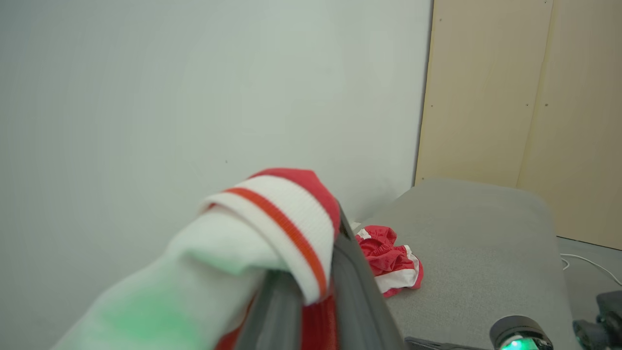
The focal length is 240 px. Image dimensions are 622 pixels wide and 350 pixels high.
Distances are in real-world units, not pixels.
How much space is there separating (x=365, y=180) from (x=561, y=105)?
0.891 metres

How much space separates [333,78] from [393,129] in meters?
0.517

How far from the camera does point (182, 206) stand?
545 millimetres

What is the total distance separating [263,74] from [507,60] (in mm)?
1129

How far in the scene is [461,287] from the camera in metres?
0.498

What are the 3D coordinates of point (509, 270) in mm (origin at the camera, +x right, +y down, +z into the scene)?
(450, 196, 522)

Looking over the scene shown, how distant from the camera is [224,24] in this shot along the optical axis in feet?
1.761

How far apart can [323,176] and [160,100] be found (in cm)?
55.6

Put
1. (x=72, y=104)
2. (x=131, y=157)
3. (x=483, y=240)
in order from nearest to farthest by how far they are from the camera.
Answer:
1. (x=72, y=104)
2. (x=131, y=157)
3. (x=483, y=240)

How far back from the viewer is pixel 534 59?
3.208 feet

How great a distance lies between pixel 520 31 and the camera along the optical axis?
0.976 m

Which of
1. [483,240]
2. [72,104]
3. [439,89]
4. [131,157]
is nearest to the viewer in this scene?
[72,104]

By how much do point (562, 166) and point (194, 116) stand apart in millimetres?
1468

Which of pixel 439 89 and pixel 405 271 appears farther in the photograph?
pixel 439 89

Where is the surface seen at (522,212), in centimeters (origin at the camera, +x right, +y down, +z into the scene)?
(70.4, 9.4, 76.7)

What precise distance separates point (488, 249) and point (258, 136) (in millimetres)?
677

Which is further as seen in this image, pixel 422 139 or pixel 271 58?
pixel 422 139

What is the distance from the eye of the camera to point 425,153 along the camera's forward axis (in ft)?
4.577

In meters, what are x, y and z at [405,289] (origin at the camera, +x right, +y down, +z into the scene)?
(0.206, 0.229, 0.513)

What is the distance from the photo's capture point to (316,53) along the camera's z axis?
2.473 ft

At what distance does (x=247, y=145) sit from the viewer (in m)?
0.639

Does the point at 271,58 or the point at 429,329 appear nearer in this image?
the point at 429,329

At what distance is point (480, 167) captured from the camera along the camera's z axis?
1.239m
